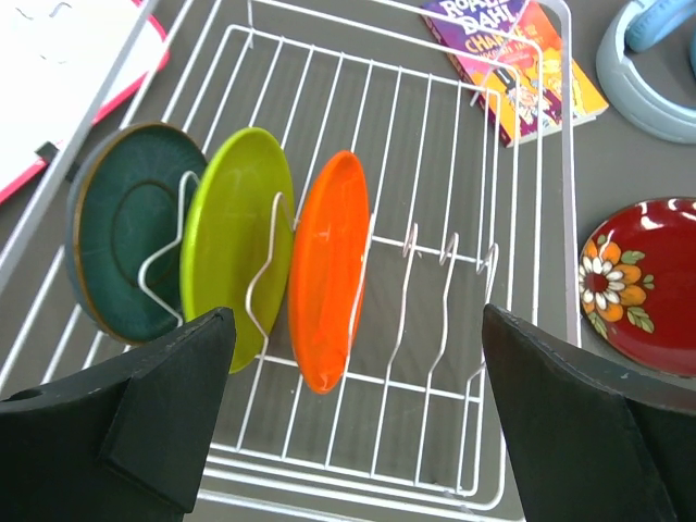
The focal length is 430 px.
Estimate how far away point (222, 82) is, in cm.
40.3
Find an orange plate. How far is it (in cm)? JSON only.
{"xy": [334, 223], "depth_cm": 25.2}
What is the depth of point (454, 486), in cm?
30.8
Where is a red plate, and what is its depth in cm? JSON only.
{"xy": [636, 282], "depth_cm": 37.7}
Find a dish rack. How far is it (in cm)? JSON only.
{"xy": [405, 439], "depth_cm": 31.4}
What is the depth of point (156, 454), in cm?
9.4
